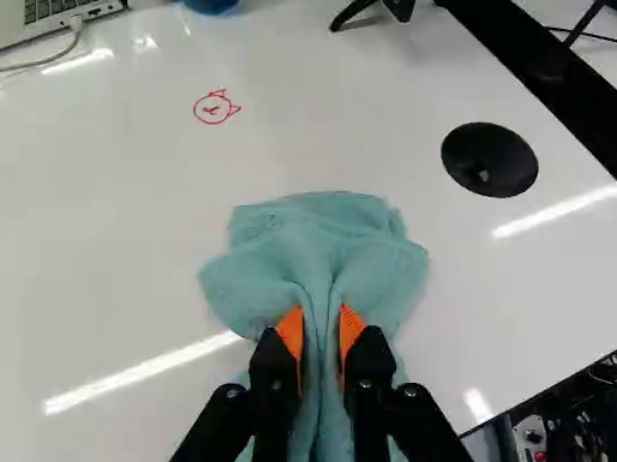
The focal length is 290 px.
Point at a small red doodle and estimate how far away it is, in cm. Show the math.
Location: (214, 108)
Endpoints: (200, 119), (229, 97)
Apparent size = √((229 − 200)² + (119 − 97)²) = 36 px
Real size ≈ 4.0 cm
Distance = focal length × real size / apparent size = 290 × 4.0 / 36 = 32.2 cm
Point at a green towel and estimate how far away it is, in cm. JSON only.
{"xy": [318, 240], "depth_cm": 22.0}
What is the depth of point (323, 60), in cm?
32.9
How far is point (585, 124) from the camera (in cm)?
30.0
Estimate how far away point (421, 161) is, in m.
0.27
